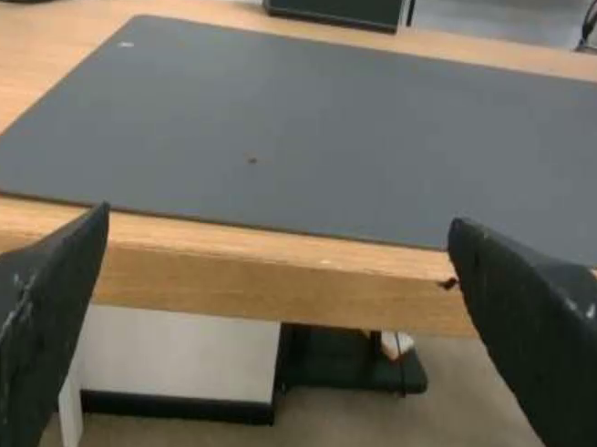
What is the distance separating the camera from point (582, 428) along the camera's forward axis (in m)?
0.087

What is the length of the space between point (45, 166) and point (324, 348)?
1.129 meters

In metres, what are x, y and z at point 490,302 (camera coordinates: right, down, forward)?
(0.046, 0.014, 0.114)

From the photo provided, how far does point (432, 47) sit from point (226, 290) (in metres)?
0.551

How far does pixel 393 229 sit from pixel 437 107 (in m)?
0.212

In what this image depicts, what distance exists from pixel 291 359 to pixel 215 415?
0.242 meters

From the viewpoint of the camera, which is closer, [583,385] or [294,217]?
[583,385]

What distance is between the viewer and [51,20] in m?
0.438

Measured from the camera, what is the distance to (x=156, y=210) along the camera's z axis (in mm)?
190

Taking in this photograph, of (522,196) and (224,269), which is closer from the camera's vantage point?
(224,269)

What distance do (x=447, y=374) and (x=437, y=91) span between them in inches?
42.99

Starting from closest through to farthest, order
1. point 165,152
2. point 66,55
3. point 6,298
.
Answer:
point 6,298, point 165,152, point 66,55

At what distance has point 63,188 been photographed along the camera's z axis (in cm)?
18.9

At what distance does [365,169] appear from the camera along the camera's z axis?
263 mm

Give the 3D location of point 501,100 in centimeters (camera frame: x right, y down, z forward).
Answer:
(19.4, -8.9, 45.4)

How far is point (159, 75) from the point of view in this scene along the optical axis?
0.336 m

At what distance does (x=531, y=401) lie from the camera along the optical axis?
0.330 ft

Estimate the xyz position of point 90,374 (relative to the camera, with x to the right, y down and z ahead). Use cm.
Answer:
(-50.7, 27.7, 101.8)

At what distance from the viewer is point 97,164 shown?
0.690ft

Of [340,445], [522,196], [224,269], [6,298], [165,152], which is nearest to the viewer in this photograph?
[6,298]

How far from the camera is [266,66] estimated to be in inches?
16.18

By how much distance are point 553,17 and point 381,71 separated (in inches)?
124.50

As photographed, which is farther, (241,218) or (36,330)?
(241,218)
